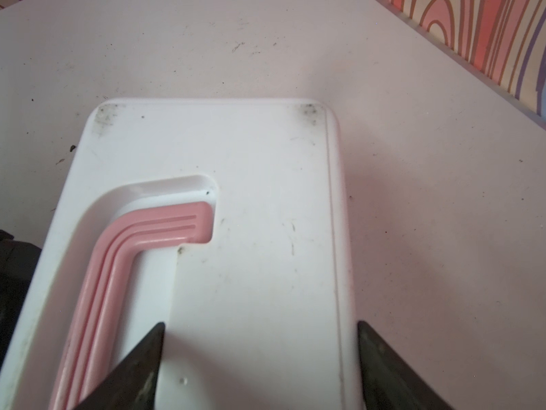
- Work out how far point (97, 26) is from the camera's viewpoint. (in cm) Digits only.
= 32.7
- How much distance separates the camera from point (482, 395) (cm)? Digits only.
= 18.9
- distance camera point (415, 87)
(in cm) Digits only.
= 28.9
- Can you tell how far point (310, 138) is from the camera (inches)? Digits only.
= 4.3
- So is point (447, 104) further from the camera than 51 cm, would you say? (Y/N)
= N
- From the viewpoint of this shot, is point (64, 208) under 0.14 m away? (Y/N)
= Y
